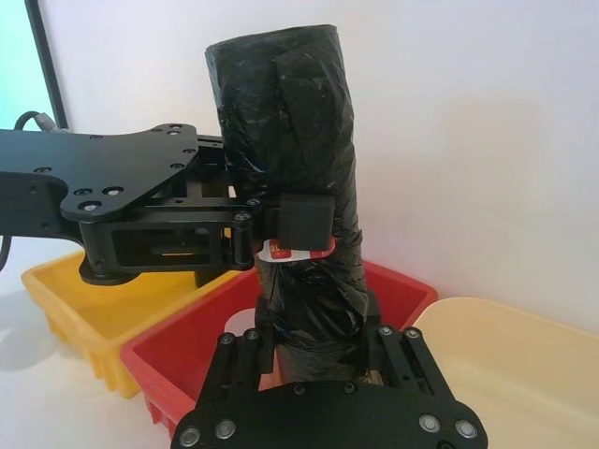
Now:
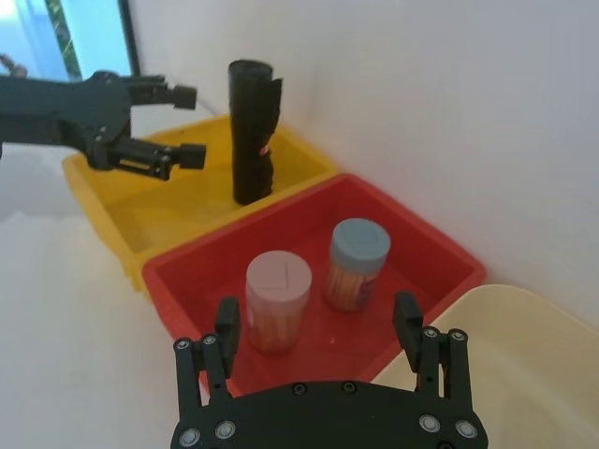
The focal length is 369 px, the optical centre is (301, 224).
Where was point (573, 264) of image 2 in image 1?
[499, 264]
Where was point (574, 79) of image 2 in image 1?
[448, 123]
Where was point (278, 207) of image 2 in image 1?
[241, 275]
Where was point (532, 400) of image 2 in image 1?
[511, 398]
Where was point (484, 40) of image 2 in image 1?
[379, 109]
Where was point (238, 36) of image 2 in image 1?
hidden
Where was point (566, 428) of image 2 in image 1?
[547, 415]
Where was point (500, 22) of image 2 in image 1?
[386, 95]
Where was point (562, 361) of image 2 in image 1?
[521, 351]
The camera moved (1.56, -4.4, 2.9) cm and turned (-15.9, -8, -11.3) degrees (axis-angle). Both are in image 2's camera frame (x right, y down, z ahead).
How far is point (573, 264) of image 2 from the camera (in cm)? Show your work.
Match in image 1: (499, 264)
Lens distortion: small
Without the rotation = (499, 264) rotated by (15.9, 8, 11.3) degrees = (567, 207)
Parallax in y = 207 - 264 = -57 px
Pixels from centre = 207 - 224 = -17 px
Depth = (focal length * move down - pixels from centre * move ahead) / parallax = (369 * (-4.4) - (-17) * 2.9) / (-57) = (-1623.6 - (-49.3)) / (-57) = -1574.3 / (-57) = 27.6 cm
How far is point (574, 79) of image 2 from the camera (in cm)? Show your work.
Match in image 1: (448, 123)
Lens distortion: small
Without the rotation = (448, 123) rotated by (15.9, 8, 11.3) degrees = (567, 32)
Parallax in y = 32 - 79 = -47 px
Pixels from centre = 32 - 224 = -192 px
Depth = (focal length * move down - pixels from centre * move ahead) / parallax = (369 * (-4.4) - (-192) * 2.9) / (-47) = (-1623.6 - (-556.8)) / (-47) = -1066.8 / (-47) = 22.7 cm
